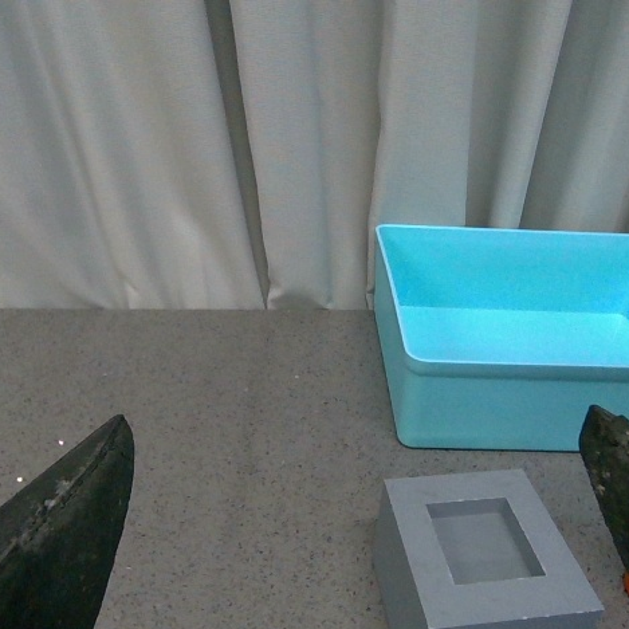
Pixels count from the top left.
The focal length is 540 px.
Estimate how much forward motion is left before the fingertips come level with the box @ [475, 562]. 11.3 centimeters
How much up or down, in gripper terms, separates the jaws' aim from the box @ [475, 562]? 19.3 centimeters down
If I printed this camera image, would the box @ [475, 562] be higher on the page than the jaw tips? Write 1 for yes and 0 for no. 0
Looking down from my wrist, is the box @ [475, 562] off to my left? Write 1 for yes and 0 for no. 0
